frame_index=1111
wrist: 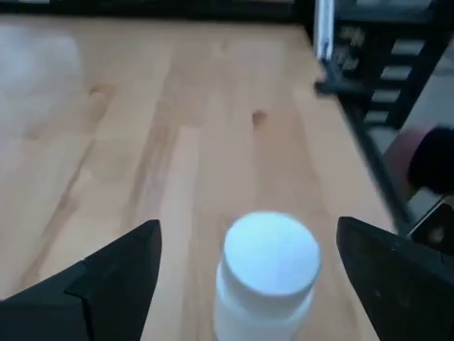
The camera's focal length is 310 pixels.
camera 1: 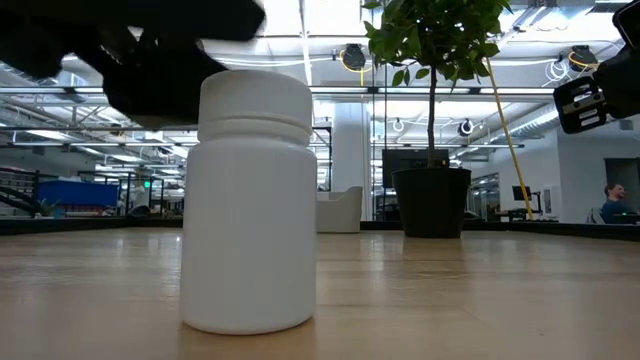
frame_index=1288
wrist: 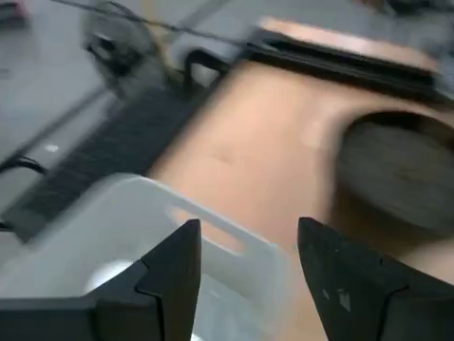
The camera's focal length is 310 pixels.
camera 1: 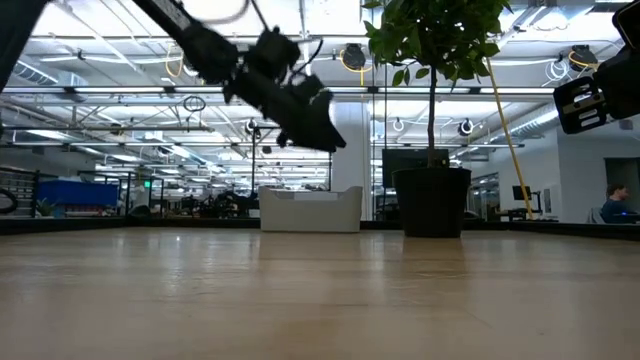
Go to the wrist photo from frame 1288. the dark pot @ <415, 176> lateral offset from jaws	right 13.1 cm
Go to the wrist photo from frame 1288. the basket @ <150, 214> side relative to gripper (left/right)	left
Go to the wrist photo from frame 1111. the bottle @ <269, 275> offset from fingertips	right 0.7 cm, down 1.3 cm and back 0.9 cm
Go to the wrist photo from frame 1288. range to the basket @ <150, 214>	22.2 cm
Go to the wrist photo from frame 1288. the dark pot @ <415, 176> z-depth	21.9 cm
